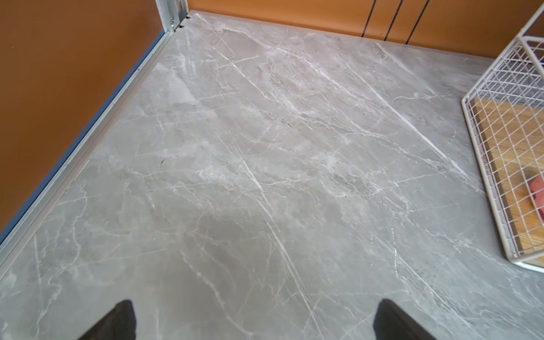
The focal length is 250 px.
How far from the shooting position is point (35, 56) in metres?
0.231

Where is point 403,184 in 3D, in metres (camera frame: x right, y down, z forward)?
(0.133, 0.013, 0.262)

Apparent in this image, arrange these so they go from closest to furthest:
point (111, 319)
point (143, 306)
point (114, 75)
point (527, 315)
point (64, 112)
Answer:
point (111, 319) → point (143, 306) → point (527, 315) → point (64, 112) → point (114, 75)

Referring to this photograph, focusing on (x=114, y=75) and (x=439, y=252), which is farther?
(x=114, y=75)

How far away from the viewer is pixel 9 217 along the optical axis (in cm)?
23.2

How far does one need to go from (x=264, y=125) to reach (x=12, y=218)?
27.7 centimetres

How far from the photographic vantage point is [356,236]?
229mm

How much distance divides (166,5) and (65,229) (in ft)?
1.241

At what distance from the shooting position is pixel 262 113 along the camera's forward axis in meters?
0.303

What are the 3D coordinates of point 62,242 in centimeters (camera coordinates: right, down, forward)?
(-18.4, 5.9, 20.5)

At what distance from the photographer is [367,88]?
33.9 centimetres

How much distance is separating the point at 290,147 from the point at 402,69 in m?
0.217

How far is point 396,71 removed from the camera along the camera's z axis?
363mm

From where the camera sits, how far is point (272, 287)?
20.1 cm

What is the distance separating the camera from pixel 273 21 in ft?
1.475

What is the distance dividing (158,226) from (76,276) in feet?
0.233

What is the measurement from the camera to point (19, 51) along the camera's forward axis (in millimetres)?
216

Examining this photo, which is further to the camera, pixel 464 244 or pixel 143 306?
pixel 464 244

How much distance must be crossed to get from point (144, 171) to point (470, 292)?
0.309 metres

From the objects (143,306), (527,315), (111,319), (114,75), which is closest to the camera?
(111,319)

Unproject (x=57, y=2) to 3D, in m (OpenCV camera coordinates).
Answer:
(-0.220, -0.161, 0.242)

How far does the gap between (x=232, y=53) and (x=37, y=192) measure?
290 millimetres
